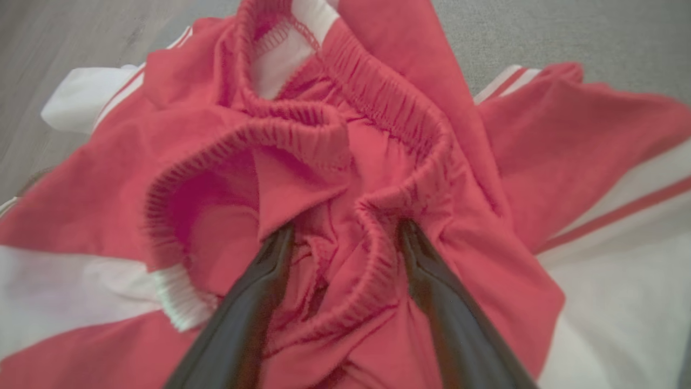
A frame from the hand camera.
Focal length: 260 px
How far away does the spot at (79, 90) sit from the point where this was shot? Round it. That's 16 centimeters.
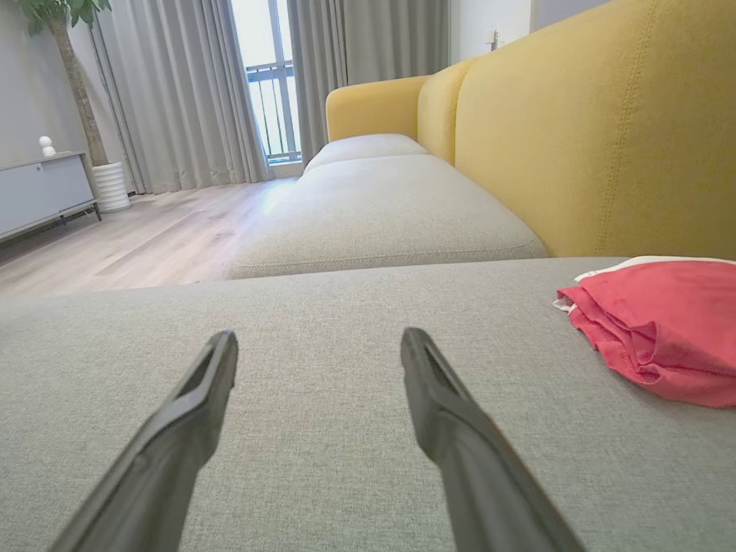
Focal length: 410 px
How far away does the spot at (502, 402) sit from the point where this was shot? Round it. That's 27 centimeters.
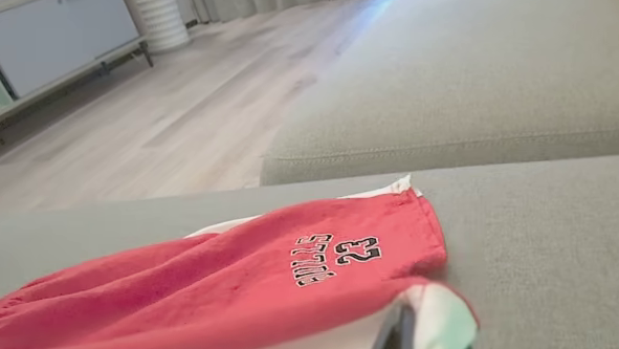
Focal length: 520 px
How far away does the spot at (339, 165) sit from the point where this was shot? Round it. That's 68 centimeters.
